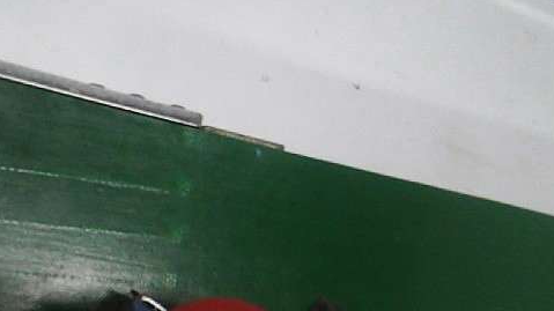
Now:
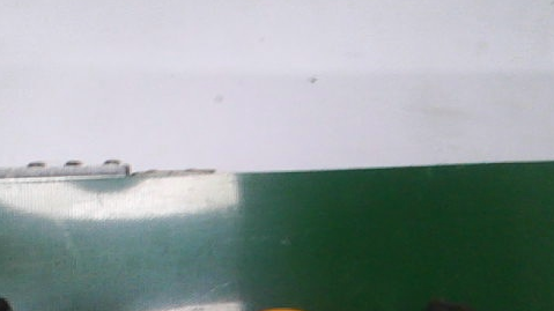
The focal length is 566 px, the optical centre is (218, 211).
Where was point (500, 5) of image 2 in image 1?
[531, 67]
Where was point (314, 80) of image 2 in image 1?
[357, 87]
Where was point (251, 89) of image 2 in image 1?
[297, 78]
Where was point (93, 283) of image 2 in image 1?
[137, 234]
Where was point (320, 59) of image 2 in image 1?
[367, 69]
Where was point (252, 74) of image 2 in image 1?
[301, 63]
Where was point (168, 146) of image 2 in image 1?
[203, 112]
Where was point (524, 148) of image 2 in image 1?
[526, 208]
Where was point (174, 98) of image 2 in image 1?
[219, 64]
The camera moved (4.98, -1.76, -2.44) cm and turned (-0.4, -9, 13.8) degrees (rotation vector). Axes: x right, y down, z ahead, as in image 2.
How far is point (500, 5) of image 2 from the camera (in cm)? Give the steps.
Same point in image 1: (531, 67)
Lens distortion: small
With the camera's turn undone = (531, 67) rotated by (0.4, 9, -13.8) degrees = (608, -42)
Parallax in x = 608 - 500 = 108 px
Pixels from centre = 608 - 218 = 390 px
Depth = (focal length · move right - pixels from centre · move ahead) / parallax = (566 · 4.98 - 390 · (-2.44)) / 108 = (2818.68 - (-951.6)) / 108 = 3770.28 / 108 = 34.9 cm
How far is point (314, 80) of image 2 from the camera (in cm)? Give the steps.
Same point in image 1: (357, 87)
Lens distortion: small
With the camera's turn undone = (357, 87) rotated by (0.4, 9, -13.8) degrees = (419, 35)
Parallax in x = 419 - 314 = 105 px
Pixels from centre = 419 - 218 = 201 px
Depth = (focal length · move right - pixels from centre · move ahead) / parallax = (566 · 4.98 - 201 · (-2.44)) / 105 = (2818.68 - (-490.44)) / 105 = 3309.12 / 105 = 31.5 cm
